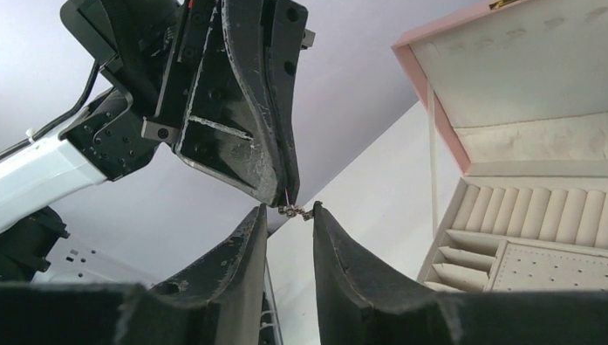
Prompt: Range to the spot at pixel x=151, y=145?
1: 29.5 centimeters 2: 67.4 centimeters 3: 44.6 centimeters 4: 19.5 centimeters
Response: 1

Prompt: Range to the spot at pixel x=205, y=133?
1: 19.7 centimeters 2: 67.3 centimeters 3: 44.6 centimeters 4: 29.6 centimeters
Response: 1

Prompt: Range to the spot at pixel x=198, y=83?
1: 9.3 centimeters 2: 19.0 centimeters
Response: 2

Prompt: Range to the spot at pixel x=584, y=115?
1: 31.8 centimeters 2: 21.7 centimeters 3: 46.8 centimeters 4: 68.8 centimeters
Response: 1

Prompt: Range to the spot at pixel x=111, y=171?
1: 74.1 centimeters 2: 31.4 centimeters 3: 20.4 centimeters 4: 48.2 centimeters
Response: 2

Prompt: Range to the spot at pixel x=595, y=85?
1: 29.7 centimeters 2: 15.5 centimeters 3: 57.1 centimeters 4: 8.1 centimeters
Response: 1

